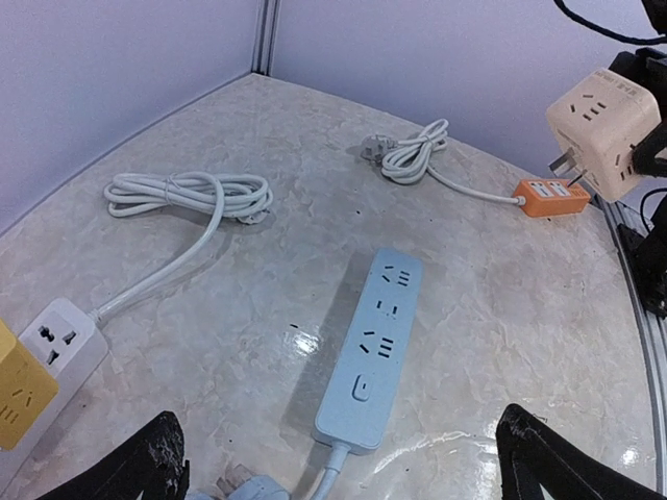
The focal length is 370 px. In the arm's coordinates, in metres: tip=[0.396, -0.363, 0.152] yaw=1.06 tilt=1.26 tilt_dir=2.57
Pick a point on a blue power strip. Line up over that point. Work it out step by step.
Blue power strip: at (355, 408)
Spot straight below the gripper: (299, 496)
Offset right in the picture ~ 0.031 m
Offset up in the picture ~ 0.053 m
Picture right, in the arm's axes = (cos(yaw), sin(yaw)) = (cos(1.06), sin(1.06)) = (0.489, 0.872)
Picture up, in the arm's axes = (-sin(yaw), cos(yaw)) = (-0.872, 0.489)
Move = offset right * picture right + offset up * picture up = 0.031 * (0.489, 0.872) + 0.053 * (-0.872, 0.489) = (-0.031, 0.053) m
Target = tip + move = (0.396, -0.363) + (-0.031, 0.053) = (0.365, -0.310) m
Length of the move = sqrt((-0.031)**2 + 0.053**2) = 0.061 m
Lined up to begin with (within 0.02 m)? 0.061 >= 0.02, so no
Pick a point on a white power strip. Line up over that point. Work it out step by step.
White power strip: at (64, 338)
Spot straight below the gripper: (299, 496)
Offset right in the picture ~ -0.169 m
Offset up in the picture ~ 0.071 m
Picture right, in the arm's axes = (cos(yaw), sin(yaw)) = (cos(1.06), sin(1.06)) = (0.489, 0.872)
Picture up, in the arm's axes = (-sin(yaw), cos(yaw)) = (-0.872, 0.489)
Move = offset right * picture right + offset up * picture up = -0.169 * (0.489, 0.872) + 0.071 * (-0.872, 0.489) = (-0.145, -0.113) m
Target = tip + move = (0.396, -0.363) + (-0.145, -0.113) = (0.251, -0.476) m
Length of the move = sqrt((-0.145)**2 + (-0.113)**2) = 0.184 m
Lined up to begin with (within 0.02 m)? 0.184 >= 0.02, so no
